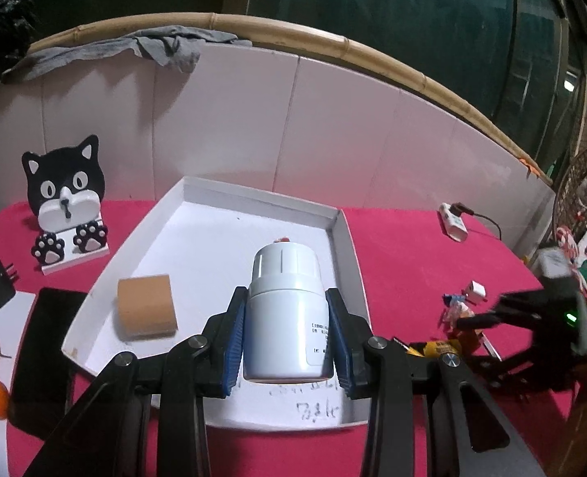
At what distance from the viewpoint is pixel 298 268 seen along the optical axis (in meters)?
0.104

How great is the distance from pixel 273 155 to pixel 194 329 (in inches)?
10.92

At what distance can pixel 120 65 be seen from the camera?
21.5 cm

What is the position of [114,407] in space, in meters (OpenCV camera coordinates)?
(-0.046, 0.045, 0.042)

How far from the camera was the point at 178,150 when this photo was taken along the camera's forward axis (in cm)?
32.4

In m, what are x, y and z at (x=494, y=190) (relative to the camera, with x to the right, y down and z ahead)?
(0.696, -0.163, 0.656)

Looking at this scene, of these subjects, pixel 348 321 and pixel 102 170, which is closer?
pixel 348 321

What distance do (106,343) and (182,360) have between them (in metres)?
0.179

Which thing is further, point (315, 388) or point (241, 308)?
point (315, 388)

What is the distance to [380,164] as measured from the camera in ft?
1.473

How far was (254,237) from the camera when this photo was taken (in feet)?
1.126

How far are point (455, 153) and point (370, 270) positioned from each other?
1.329 feet

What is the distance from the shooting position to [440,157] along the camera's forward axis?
1.602 feet

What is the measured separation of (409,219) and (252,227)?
13.50 inches

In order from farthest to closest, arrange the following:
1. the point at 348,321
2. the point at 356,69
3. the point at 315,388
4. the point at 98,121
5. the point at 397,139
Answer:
the point at 397,139 → the point at 356,69 → the point at 98,121 → the point at 315,388 → the point at 348,321

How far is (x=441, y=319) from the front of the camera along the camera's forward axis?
291 millimetres

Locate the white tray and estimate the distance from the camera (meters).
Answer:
(346,246), 0.327 meters

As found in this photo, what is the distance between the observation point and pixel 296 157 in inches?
15.47
